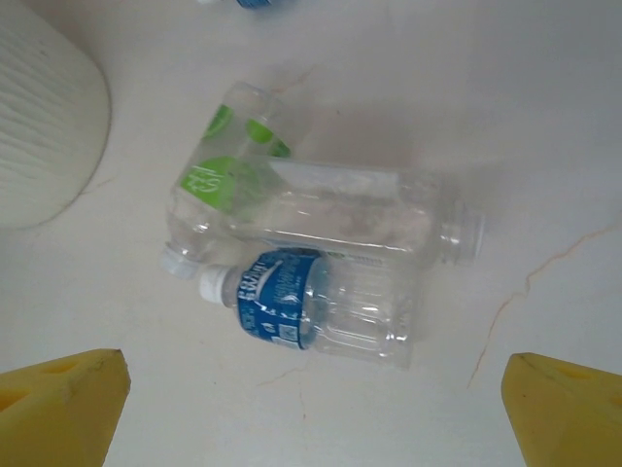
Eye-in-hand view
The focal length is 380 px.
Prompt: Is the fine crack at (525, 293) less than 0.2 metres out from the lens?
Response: Nope.

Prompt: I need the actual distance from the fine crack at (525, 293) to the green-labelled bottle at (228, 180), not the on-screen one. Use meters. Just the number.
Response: 0.218

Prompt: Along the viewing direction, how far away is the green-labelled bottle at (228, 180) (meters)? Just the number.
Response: 0.262

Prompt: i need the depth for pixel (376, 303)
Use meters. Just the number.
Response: 0.291

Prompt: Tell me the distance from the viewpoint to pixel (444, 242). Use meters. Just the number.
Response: 0.227

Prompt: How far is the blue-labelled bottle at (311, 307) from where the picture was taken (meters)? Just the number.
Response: 0.251

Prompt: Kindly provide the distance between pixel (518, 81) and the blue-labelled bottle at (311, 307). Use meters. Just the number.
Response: 0.229

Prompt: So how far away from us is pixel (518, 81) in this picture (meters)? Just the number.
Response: 0.286

